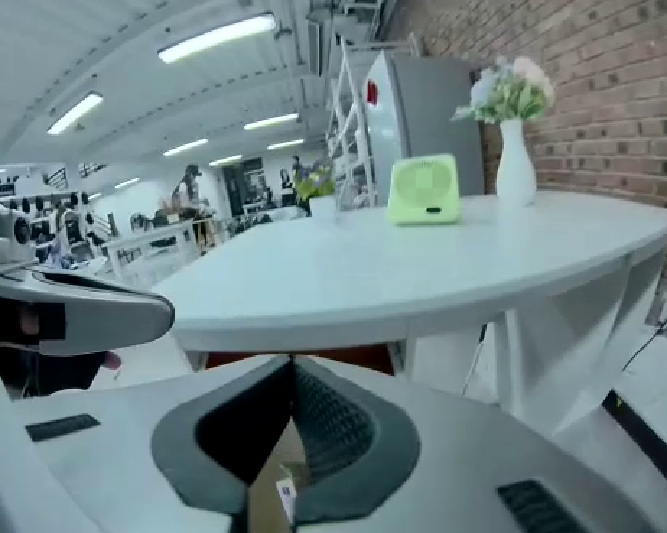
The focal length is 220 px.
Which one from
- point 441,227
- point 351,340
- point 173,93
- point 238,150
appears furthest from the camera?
point 238,150

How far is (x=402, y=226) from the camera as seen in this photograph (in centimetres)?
40.0

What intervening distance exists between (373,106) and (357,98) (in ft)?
0.94

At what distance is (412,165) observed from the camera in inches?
17.19

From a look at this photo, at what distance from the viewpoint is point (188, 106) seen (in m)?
2.74

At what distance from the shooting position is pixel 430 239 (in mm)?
305

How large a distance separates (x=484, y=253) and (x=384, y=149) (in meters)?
1.28

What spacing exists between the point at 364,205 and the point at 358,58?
1.29 m

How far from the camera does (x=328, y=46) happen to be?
2004 mm

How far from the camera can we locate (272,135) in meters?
3.92

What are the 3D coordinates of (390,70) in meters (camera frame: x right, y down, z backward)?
(0.349, -1.019, -0.906)

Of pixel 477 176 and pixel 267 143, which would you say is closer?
pixel 477 176

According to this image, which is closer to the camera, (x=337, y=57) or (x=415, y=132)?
(x=415, y=132)

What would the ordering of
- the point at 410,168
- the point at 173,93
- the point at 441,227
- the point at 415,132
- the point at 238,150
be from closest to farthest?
the point at 441,227 < the point at 410,168 < the point at 415,132 < the point at 173,93 < the point at 238,150

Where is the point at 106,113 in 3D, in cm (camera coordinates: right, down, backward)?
(-378.5, -262.3, -193.5)

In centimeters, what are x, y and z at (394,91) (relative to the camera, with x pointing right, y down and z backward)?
(36.1, -90.3, -95.4)

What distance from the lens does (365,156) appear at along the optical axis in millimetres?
1575

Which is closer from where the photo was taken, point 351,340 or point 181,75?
point 351,340

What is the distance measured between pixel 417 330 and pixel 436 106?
50.86 inches

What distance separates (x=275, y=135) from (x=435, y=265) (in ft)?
15.63

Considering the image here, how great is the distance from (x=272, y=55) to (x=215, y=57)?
0.83 m

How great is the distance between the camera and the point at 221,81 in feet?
8.46

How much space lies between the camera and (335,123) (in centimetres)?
314.7
